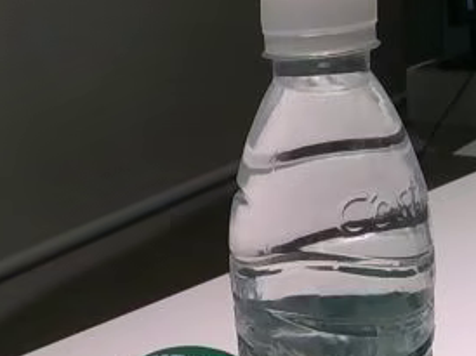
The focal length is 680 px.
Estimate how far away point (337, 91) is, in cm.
18.4
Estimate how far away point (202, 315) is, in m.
0.51
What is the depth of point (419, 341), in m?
0.20
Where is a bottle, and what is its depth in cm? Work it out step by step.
Position in the image: (330, 243)
Edges: (234, 285), (433, 266)
Size in the image = √((433 - 234)² + (285 - 266)²) = 200 px
Physical size ≈ 5.8 cm
Depth = focal length · physical size / size in the image = 680 · 5.8 / 200 = 19.7 cm
